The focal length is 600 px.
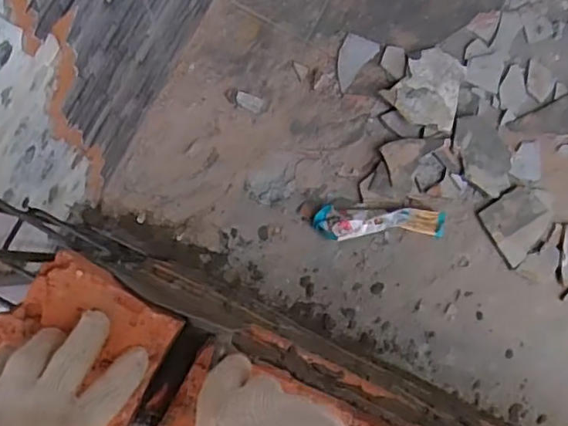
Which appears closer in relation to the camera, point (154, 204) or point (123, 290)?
point (123, 290)

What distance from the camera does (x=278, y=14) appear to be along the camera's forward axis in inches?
43.18

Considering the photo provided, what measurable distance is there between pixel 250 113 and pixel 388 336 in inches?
18.48

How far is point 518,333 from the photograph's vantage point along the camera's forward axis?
3.546 ft

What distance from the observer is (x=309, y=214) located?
3.540 ft

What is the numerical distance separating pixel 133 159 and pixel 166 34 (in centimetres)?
22.8

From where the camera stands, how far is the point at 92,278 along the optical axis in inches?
17.45

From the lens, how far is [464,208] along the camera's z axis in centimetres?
108.9

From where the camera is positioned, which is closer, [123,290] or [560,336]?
[123,290]

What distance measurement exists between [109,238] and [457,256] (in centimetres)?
60.6

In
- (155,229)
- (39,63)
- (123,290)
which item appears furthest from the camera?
(155,229)

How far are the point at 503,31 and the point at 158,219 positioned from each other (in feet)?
2.383

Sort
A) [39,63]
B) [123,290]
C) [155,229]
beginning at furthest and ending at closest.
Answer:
1. [155,229]
2. [39,63]
3. [123,290]

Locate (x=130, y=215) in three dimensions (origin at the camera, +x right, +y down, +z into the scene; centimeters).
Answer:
(-26.5, 0.5, 105.1)

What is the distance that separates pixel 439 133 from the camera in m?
1.078

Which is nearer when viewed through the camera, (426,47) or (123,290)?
(123,290)

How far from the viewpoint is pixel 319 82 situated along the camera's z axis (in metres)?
1.087

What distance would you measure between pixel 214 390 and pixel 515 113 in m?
0.931

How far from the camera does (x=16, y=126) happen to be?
2.197 feet

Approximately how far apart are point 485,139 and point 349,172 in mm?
257

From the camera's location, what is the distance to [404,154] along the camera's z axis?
1.073 m

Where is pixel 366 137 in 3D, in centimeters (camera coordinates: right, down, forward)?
(15.0, -13.7, 109.4)

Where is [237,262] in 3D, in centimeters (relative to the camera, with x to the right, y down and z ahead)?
(-8.3, 8.7, 107.3)
